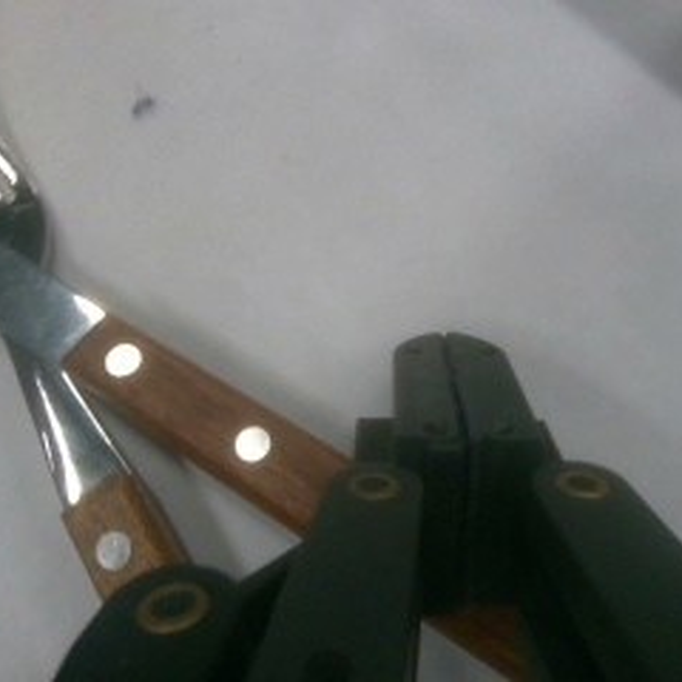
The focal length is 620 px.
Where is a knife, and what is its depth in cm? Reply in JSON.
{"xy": [211, 424], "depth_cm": 8.7}
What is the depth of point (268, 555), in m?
0.106
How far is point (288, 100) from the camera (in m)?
0.129
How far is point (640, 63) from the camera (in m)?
0.123
